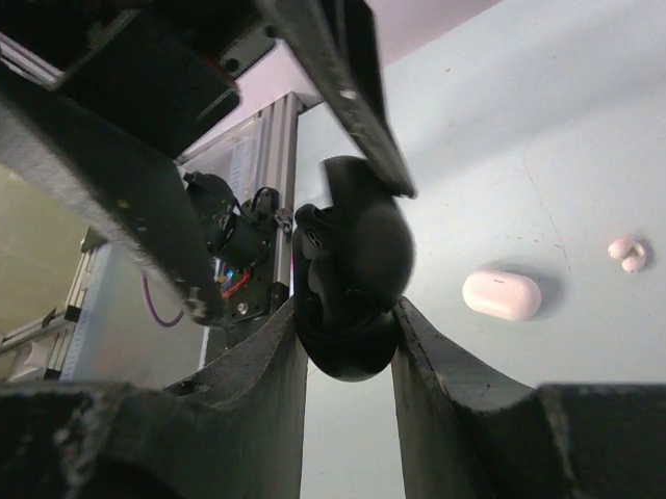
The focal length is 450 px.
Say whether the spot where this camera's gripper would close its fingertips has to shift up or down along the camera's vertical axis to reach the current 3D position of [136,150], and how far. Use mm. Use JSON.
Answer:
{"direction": "up", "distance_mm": 53}

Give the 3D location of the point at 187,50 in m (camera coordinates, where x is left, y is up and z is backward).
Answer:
(0.049, 0.067, -0.152)

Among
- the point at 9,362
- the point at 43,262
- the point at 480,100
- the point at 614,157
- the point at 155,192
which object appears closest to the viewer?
the point at 155,192

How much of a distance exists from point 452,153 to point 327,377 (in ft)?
1.518

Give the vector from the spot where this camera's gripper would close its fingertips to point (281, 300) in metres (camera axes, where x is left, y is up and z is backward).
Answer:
(0.070, -0.047, -0.414)

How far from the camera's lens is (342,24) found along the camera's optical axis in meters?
0.137

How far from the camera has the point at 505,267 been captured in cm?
40.2

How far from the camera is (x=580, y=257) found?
1.203 feet

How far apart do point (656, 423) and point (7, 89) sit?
0.511 ft

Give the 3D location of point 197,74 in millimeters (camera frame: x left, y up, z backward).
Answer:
(48, 62, -159)

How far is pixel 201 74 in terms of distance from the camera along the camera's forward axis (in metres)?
0.160

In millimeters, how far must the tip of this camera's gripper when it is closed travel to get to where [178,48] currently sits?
102

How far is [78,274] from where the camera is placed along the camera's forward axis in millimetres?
967

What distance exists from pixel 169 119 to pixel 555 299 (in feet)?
1.070

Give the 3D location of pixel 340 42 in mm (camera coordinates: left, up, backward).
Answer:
(-2, 58, -125)

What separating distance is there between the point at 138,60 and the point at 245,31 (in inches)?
1.54

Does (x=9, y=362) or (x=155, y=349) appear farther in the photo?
(x=9, y=362)

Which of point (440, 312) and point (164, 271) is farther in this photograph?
point (440, 312)

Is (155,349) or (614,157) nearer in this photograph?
(614,157)

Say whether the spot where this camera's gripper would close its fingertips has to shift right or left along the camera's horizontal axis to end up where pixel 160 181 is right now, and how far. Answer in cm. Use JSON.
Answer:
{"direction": "left", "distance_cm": 6.7}

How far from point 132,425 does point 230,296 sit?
58.8 centimetres

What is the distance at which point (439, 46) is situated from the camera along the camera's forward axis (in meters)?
0.600

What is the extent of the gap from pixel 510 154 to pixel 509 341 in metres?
0.198

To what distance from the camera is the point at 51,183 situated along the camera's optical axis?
130 mm

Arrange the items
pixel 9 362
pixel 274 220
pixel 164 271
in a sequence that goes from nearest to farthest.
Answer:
pixel 164 271 → pixel 274 220 → pixel 9 362

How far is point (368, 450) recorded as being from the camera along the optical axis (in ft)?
0.172

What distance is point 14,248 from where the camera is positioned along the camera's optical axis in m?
1.989
